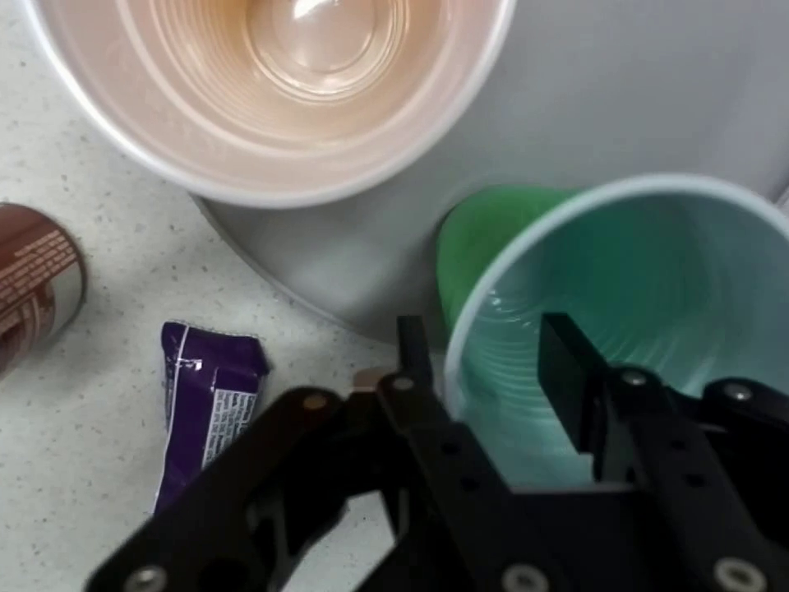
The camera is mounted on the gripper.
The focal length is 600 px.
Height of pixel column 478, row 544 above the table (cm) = 19
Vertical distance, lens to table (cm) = 24
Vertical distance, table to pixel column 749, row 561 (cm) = 19
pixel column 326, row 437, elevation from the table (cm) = 15
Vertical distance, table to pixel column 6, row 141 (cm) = 0
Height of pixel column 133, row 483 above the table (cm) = 0
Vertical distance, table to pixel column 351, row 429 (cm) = 14
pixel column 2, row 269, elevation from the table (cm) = 5
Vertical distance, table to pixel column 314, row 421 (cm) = 15
